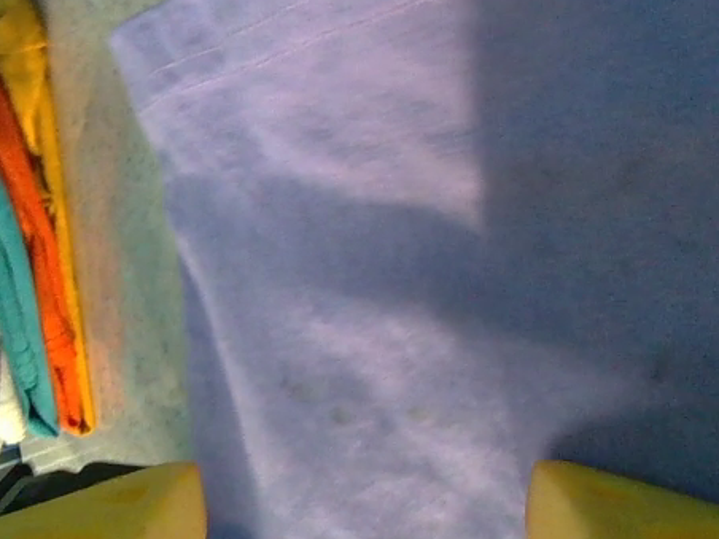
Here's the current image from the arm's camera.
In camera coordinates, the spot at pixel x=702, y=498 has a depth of 0.078 metres.
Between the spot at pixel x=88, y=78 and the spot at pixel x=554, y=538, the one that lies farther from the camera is the spot at pixel x=88, y=78.
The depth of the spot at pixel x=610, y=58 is 0.078 metres.
